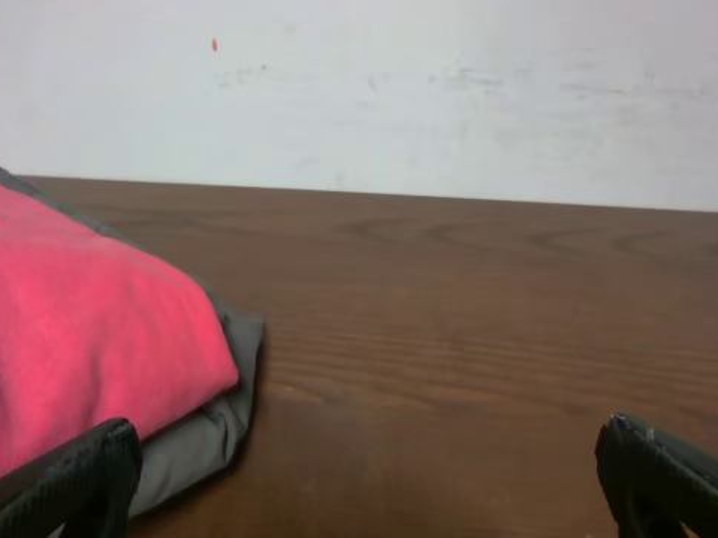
Give the along-axis distance from the fingertip plane to the cloth at (57, 336). Measure in meters. A rough figure will do. Format: JSON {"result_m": 0.09}
The cloth at (57, 336) sideways from the fingers: how far? Measure in meters. A rough figure will do. Format: JSON Positive means right. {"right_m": -0.12}
